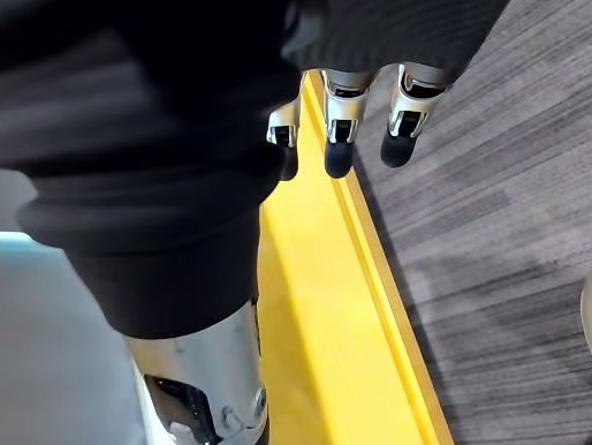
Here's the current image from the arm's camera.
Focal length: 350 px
Q: Checking: how far is the spot at <425, 442> from my camera right now? (Unit: inches) Reply in plain English.
A: The depth of the spot at <425, 442> is 15.8 inches.
Q: What depth would a depth sensor at the camera report for the spot at <476, 329>? (Unit: inches) Reply in plain English.
A: The distance from the camera to the spot at <476, 329> comes out to 23.0 inches.
Q: camera to the spot at <294, 274> distance pls
(Unit: inches) Reply in plain English.
A: The spot at <294, 274> sits 21.3 inches from the camera.
Q: What's the range from the camera to the spot at <304, 324>? (Unit: inches) Reply in plain English.
A: The estimated depth of the spot at <304, 324> from the camera is 20.4 inches.
